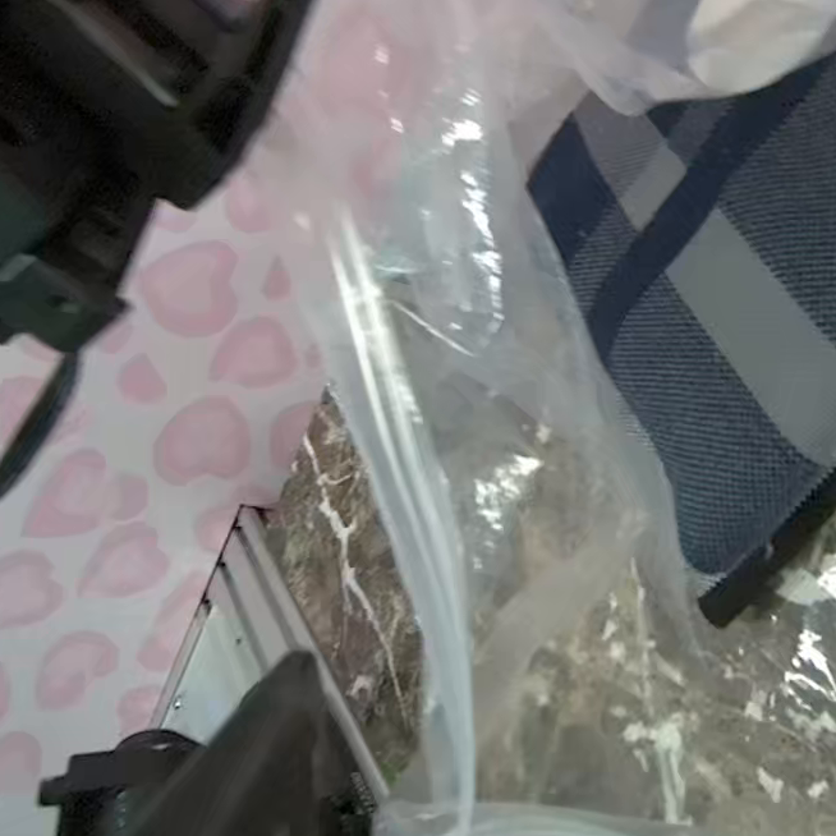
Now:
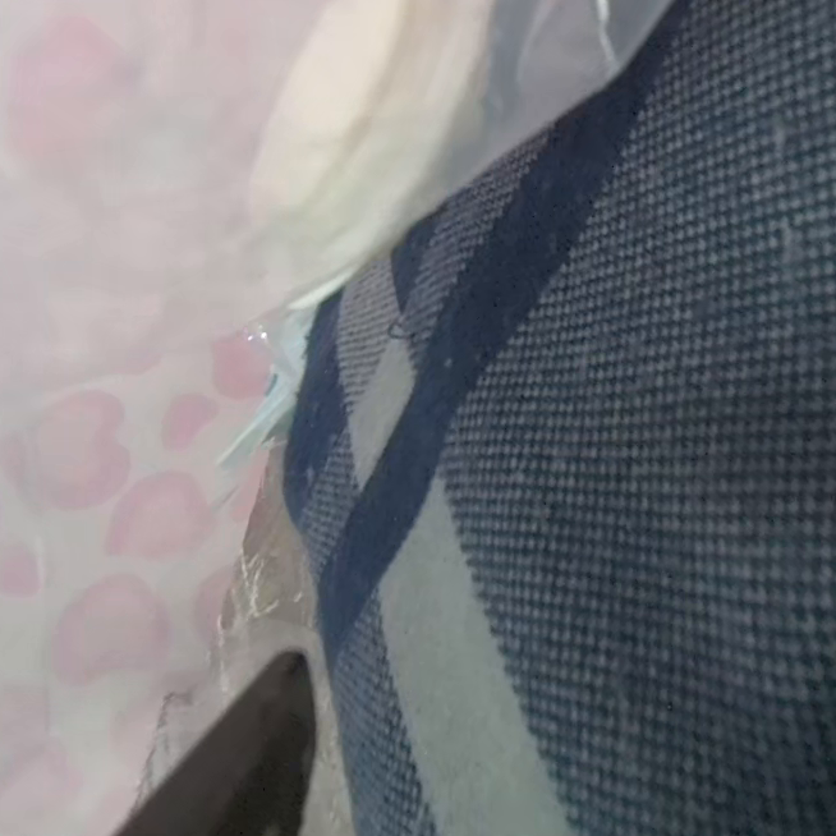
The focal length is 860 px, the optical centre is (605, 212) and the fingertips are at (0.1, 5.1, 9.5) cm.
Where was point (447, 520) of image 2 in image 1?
[727, 228]
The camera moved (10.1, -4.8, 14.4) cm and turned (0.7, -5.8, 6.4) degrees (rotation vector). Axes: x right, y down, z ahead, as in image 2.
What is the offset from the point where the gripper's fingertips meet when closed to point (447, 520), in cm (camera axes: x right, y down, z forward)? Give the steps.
Same point in image 1: (727, 228)
Lens distortion: small
Without the rotation = (727, 228) rotated by (-0.7, 5.8, -6.4) degrees = (819, 220)
Disparity in x = 819 - 447 = 372 px
Pixels from centre = 819 - 605 = 214 px
Depth = (focal length · move right - pixels from centre · move ahead) / disparity = (860 · 10.1 - 214 · 14.4) / 372 = (8686 - 3081.6) / 372 = 5604.4 / 372 = 15.1 cm
Right of the camera ≈ -2.8 cm
Down from the camera ≈ 5.0 cm
Offset = (right, down, depth) - fingertips = (-2.8, 5.0, 15.1) - (0.1, 5.1, 9.5) = (-2.9, -0.1, 5.6) cm
If I closed now, would that point be between the fingertips? no
